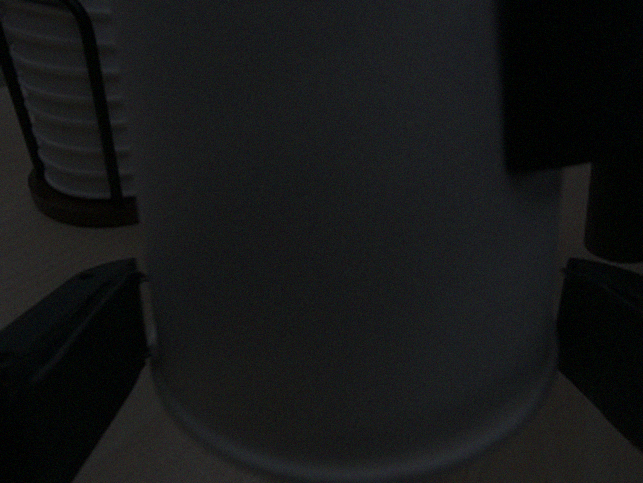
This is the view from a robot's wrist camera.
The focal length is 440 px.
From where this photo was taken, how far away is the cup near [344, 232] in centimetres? approximately 5.4 cm
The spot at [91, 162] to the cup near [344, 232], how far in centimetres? approximately 23.9 cm
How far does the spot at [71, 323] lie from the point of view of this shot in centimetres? approximately 6.6 cm
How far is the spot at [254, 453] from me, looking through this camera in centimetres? approximately 6.9 cm
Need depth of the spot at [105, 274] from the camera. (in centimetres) approximately 8.0 cm
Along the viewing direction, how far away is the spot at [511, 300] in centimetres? approximately 6.7 cm
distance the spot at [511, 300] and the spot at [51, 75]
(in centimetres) approximately 24.6 cm
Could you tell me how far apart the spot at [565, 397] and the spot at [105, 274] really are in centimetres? approximately 20.7 cm
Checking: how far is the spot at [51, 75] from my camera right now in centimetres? approximately 21.9 cm
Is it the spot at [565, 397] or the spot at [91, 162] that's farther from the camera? the spot at [91, 162]
